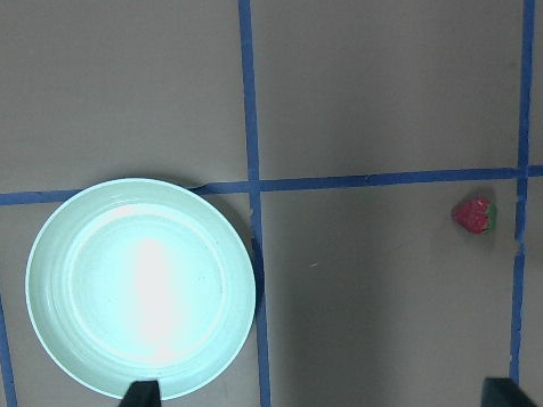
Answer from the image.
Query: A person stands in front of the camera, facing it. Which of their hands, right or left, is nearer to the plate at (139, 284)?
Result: right
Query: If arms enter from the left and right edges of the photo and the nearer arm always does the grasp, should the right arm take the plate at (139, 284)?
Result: no
